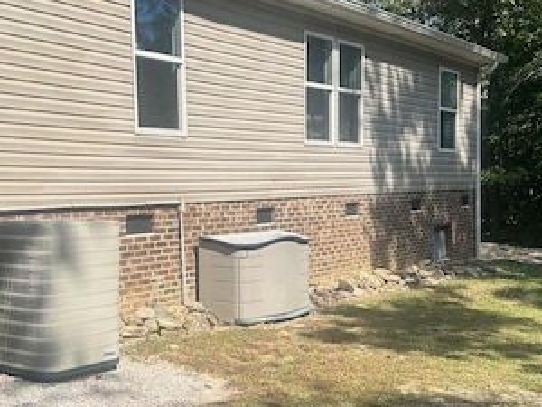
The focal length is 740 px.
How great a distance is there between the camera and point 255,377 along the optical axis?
5.94m

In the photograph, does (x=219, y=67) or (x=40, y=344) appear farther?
(x=219, y=67)

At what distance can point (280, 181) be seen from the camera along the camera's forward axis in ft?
33.5

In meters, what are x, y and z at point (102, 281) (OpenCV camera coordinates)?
(-1.31, 0.60, 5.59)

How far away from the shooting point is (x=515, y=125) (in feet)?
66.5

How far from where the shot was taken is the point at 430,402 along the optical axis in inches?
210

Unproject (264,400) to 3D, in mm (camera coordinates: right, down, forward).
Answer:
(-48, 1411, 5243)

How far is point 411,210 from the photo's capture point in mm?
13438

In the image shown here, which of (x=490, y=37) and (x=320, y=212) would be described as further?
(x=490, y=37)

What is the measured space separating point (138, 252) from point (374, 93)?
19.0 feet

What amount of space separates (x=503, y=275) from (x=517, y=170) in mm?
6684

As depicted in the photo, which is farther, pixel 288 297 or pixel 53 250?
pixel 288 297

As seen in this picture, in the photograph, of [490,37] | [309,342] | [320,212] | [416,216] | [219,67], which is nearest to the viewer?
[309,342]

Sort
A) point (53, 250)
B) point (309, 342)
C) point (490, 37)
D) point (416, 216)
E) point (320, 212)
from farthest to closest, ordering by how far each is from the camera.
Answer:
1. point (490, 37)
2. point (416, 216)
3. point (320, 212)
4. point (309, 342)
5. point (53, 250)

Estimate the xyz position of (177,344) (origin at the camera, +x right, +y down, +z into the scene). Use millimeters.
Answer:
(-902, 1365, 7031)

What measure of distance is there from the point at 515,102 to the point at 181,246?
47.8ft

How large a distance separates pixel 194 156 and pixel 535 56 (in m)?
12.1

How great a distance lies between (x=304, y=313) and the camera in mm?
8901

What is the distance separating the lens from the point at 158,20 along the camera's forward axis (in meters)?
8.24

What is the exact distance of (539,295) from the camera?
11.1 metres

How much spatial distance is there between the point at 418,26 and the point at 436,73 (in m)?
1.93

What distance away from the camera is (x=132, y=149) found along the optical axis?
778 cm

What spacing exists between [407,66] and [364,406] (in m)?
8.91
